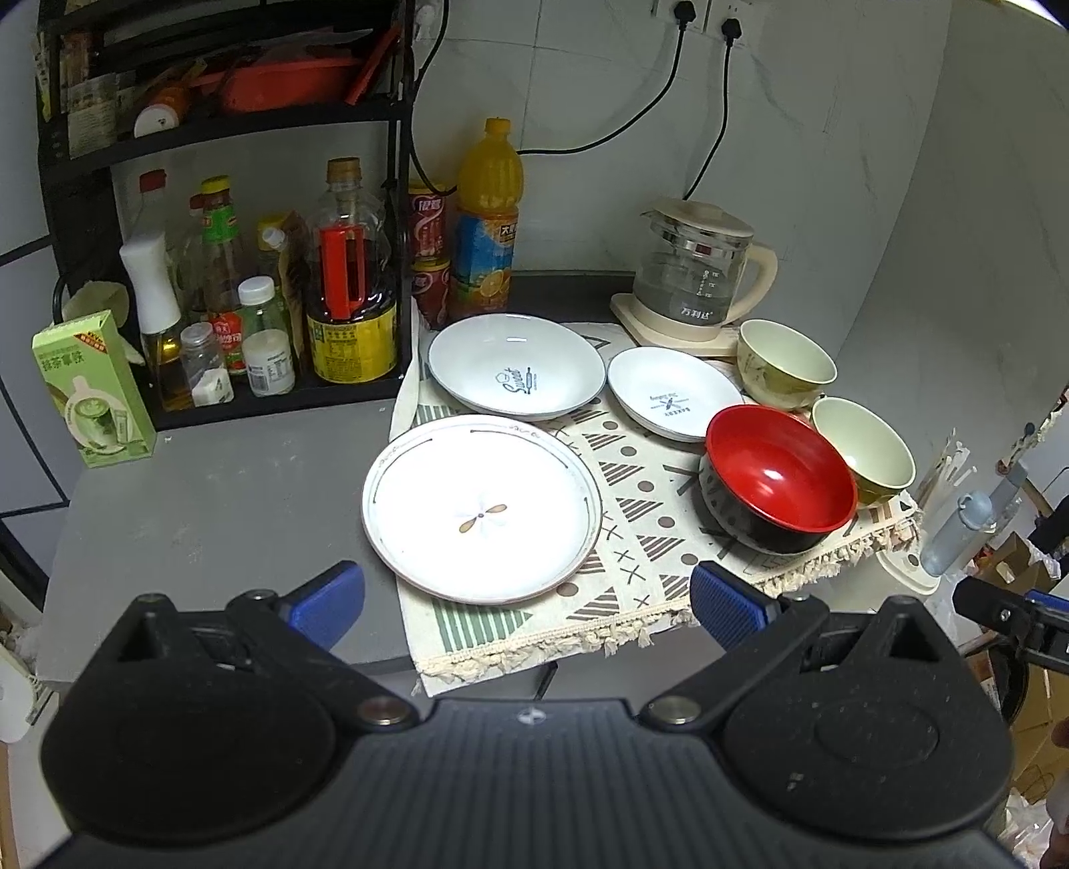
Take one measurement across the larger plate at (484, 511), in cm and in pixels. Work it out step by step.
Real size ≈ 19.9 cm
Opposite edges: (362, 496), (599, 524)
Size in pixels = √((599 - 362)² + (524 - 496)²) = 239 px
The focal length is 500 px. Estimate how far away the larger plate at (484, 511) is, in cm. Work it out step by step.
Distance = focal length × real size / size in pixels = 500 × 19.9 / 239 = 41.6 cm
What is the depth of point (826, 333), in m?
1.077
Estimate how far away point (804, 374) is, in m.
0.642
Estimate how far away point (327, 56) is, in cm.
32.4
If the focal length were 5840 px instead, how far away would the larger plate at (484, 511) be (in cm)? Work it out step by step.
Distance = focal length × real size / size in pixels = 5840 × 19.9 / 239 = 486.3 cm
